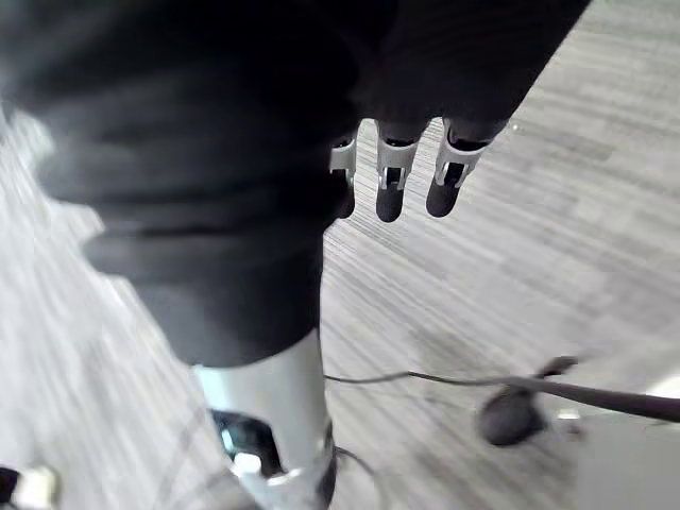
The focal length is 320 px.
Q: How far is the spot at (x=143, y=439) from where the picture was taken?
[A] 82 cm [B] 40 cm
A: A
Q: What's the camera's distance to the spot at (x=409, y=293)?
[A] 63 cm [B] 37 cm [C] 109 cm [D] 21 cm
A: A
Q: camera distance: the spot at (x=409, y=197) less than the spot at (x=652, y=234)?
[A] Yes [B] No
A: B
